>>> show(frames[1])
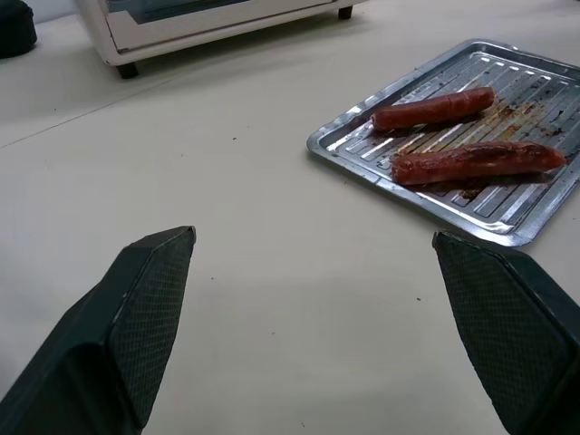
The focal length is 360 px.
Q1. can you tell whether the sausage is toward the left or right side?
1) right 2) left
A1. 1) right

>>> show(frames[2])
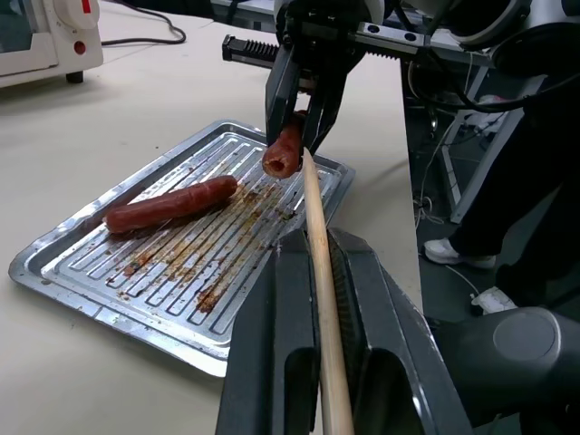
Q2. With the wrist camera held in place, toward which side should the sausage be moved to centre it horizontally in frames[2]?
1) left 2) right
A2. 2) right

